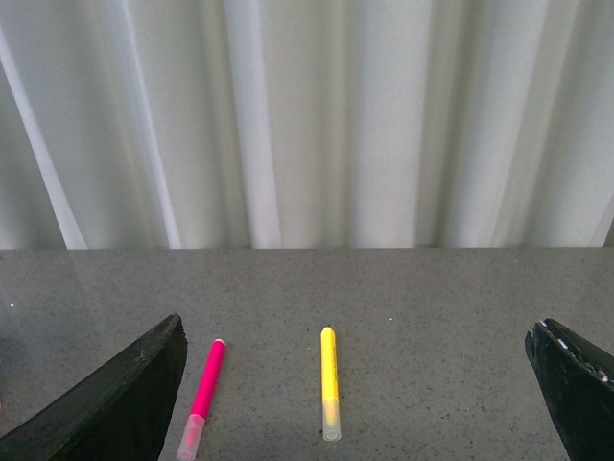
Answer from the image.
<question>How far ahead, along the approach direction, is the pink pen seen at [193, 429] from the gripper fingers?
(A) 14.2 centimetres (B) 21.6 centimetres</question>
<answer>A</answer>
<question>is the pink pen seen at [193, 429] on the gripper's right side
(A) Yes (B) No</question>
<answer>B</answer>
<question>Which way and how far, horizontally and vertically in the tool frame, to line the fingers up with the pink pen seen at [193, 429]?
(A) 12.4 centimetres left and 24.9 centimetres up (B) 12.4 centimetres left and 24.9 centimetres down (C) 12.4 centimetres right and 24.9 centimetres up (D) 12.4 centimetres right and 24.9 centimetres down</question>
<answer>B</answer>
